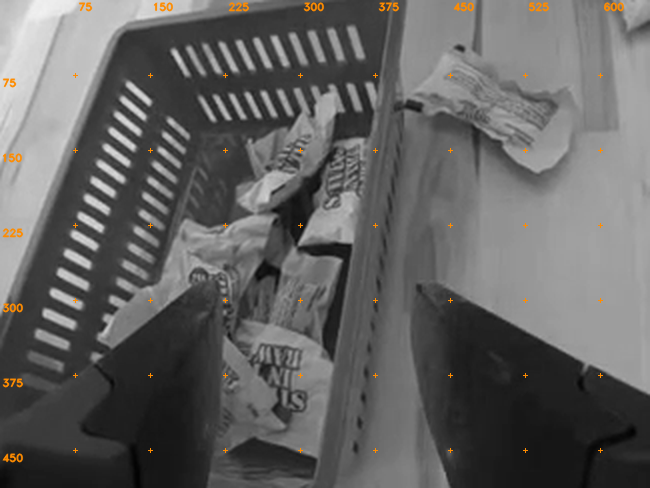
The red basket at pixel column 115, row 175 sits 14.4 centimeters from the gripper's fingertips.
